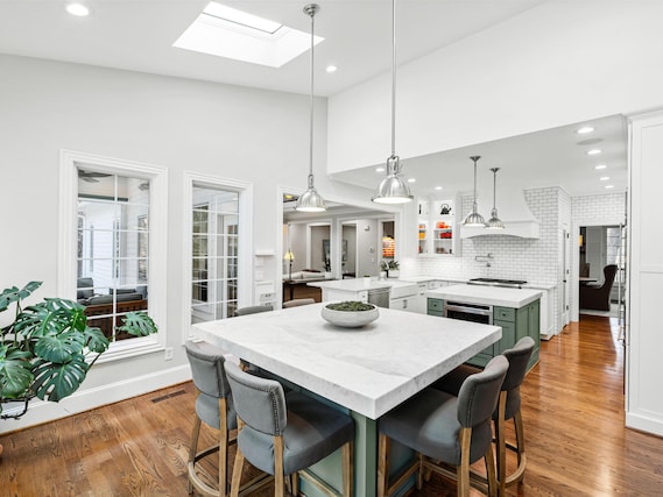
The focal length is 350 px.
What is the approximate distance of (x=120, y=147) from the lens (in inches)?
131

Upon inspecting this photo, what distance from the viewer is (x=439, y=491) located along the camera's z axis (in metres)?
2.10

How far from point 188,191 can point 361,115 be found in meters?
2.40

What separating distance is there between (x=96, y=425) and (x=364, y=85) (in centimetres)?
462

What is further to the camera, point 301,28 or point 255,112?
point 255,112

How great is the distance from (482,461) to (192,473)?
194 centimetres

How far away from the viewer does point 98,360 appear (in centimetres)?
325

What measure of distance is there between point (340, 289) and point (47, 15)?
13.5ft

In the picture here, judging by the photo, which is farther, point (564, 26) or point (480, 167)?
point (480, 167)

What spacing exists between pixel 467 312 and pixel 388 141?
230cm

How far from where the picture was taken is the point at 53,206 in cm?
297

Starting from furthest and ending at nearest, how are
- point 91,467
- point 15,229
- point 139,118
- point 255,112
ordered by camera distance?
point 255,112
point 139,118
point 15,229
point 91,467

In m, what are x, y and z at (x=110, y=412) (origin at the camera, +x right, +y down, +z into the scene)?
(-1.99, 1.48, 3.14)

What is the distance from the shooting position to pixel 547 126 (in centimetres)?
303

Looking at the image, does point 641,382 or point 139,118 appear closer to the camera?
point 641,382

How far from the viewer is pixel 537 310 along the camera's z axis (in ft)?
14.5

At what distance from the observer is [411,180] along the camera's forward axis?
5594 mm

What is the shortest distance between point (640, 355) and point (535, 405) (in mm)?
958

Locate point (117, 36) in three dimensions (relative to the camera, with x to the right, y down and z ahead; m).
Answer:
(-1.66, -1.64, 2.70)

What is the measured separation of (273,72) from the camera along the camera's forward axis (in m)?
3.78

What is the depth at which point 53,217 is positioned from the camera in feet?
9.76

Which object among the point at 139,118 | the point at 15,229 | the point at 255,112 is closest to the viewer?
the point at 15,229

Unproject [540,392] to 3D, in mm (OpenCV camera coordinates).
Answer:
(2138, 1479, 3538)
